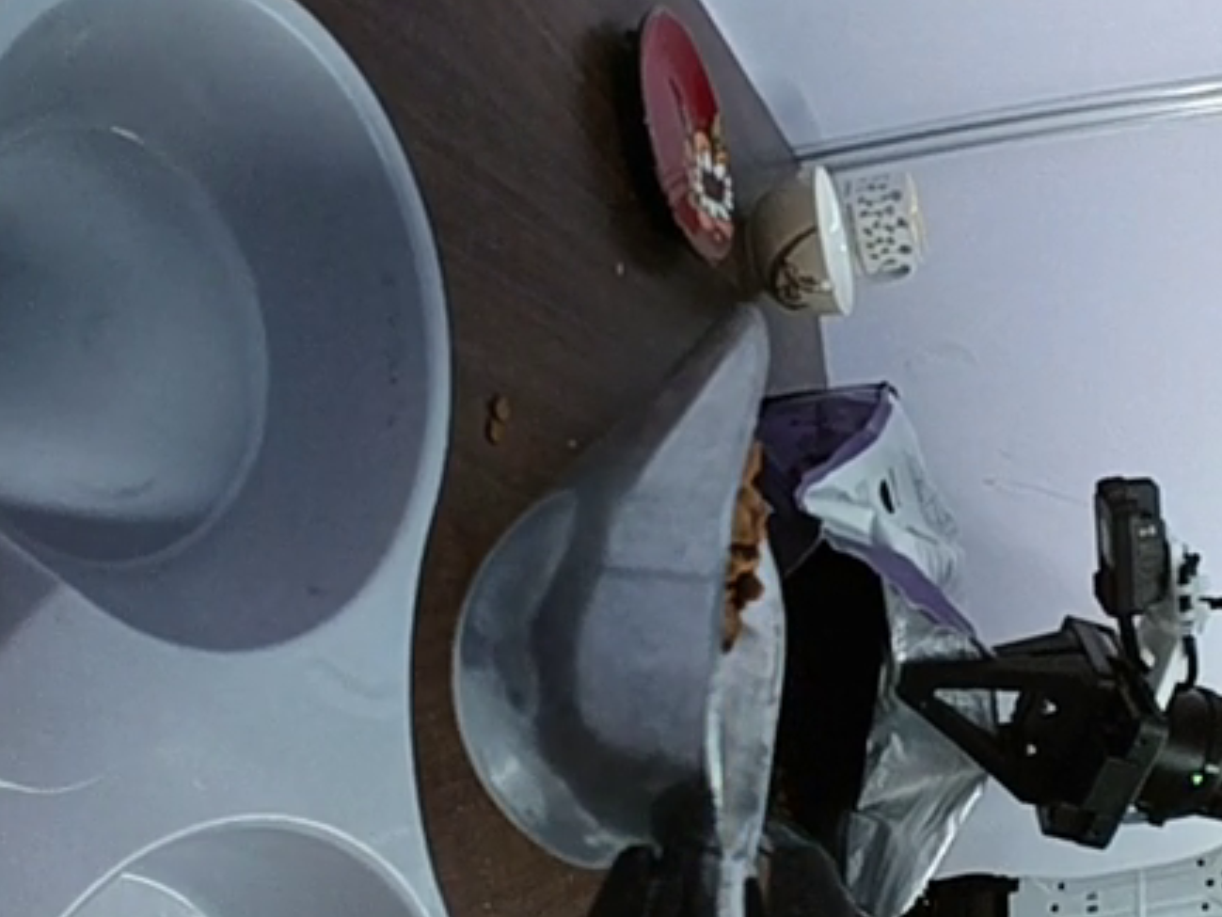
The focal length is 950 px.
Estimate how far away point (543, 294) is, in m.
0.38
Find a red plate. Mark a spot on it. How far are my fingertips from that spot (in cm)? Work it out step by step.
Where the fingertips would meet: at (721, 890), depth: about 9.3 cm
Red plate: at (675, 86), depth: about 57.8 cm
Forward = object depth - fingertip depth = 57.8 - 9.3 = 48.5 cm
Right of the fingertips: about -2.3 cm
Down from the fingertips: about -25.0 cm
Distance = sqrt(forward^2 + right^2 + down^2) = sqrt(48.5^2 + (-2.3)^2 + (-25.0)^2) = 54.6 cm
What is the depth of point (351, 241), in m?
0.21
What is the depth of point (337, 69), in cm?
18.7
